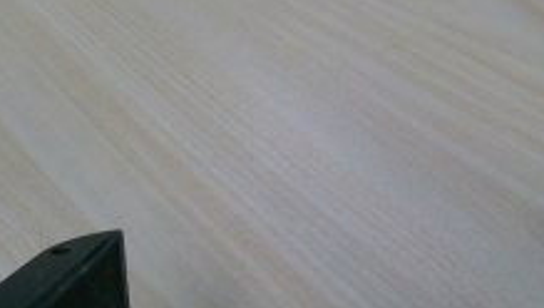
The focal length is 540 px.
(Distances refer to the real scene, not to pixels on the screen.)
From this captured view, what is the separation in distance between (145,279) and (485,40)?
12.1cm

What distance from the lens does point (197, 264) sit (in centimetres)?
13.6

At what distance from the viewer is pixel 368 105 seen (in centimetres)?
15.7

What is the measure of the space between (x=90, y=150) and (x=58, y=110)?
0.020 metres

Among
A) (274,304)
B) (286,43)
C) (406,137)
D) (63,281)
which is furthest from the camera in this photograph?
(286,43)

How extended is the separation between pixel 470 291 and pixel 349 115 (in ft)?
0.198

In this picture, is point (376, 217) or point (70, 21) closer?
point (376, 217)

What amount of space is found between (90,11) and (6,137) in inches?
2.13

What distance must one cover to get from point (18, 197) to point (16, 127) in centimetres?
2.5

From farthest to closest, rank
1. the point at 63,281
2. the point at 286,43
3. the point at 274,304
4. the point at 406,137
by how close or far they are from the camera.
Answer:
1. the point at 286,43
2. the point at 406,137
3. the point at 274,304
4. the point at 63,281

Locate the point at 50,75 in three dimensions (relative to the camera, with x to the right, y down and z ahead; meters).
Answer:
(-0.069, -0.024, 0.180)

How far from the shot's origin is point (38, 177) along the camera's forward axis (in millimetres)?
158

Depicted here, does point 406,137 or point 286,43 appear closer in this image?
point 406,137

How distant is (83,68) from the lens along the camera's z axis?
18.0 centimetres

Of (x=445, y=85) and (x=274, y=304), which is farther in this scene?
(x=445, y=85)

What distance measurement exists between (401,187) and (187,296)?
0.201 feet

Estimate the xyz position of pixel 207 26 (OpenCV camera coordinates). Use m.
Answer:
(-0.020, -0.041, 0.183)

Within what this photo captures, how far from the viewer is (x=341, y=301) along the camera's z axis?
0.125m

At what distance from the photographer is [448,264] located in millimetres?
126

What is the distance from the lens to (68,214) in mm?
150

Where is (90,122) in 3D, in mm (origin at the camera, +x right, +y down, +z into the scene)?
(-53, -9, 167)

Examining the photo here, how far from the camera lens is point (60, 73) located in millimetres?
180

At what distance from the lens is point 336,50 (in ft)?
0.558
